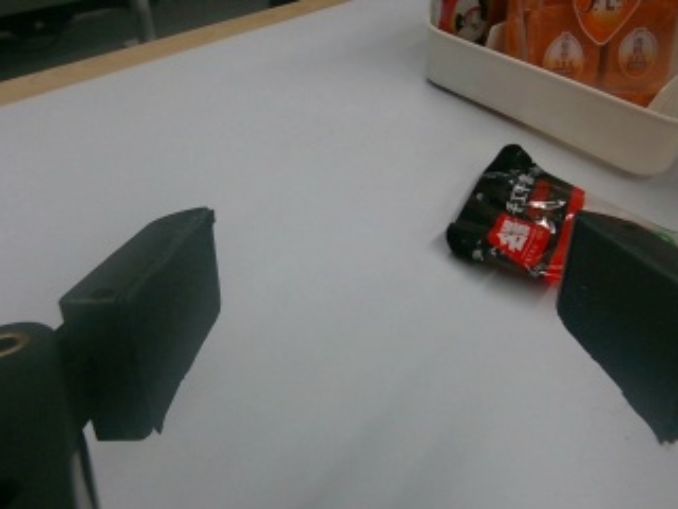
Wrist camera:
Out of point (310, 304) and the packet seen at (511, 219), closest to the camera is point (310, 304).
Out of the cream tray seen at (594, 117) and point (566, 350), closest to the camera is point (566, 350).
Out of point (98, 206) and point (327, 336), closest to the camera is point (327, 336).
